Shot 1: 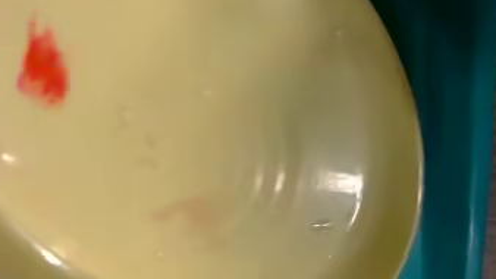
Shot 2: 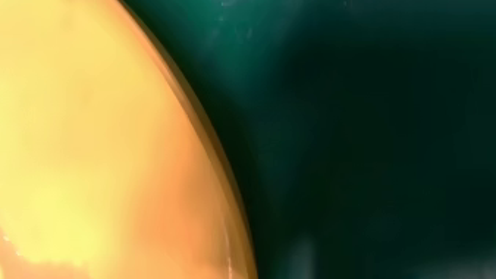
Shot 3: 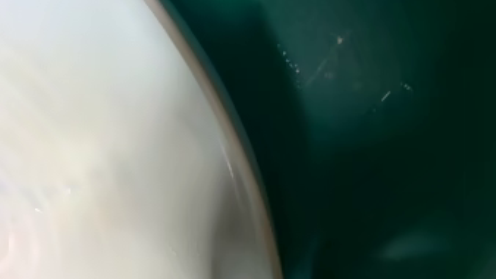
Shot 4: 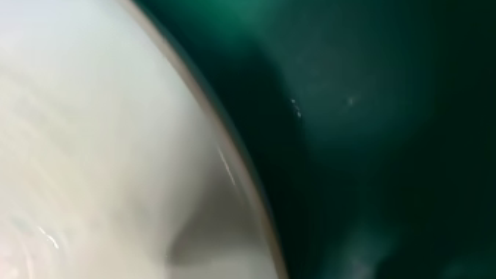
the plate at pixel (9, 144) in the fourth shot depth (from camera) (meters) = 0.116
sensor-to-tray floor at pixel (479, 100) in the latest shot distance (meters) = 0.081
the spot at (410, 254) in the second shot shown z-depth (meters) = 0.097
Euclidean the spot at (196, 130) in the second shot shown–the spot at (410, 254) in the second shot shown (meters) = 0.051
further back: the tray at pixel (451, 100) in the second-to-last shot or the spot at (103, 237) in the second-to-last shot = spot at (103, 237) in the second-to-last shot
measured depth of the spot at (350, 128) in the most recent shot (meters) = 0.090
